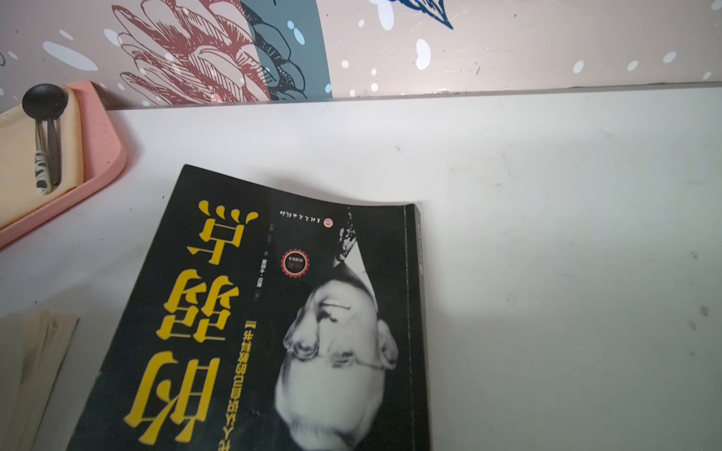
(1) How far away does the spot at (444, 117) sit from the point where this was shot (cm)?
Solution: Around 22.3 cm.
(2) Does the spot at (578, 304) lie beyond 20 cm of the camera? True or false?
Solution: false
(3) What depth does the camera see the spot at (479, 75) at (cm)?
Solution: 23.5 cm from the camera.
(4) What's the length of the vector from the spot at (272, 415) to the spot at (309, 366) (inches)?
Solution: About 0.9 in.
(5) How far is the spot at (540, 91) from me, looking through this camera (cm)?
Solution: It's about 23.4 cm away.
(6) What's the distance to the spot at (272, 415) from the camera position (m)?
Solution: Estimated at 0.112 m.
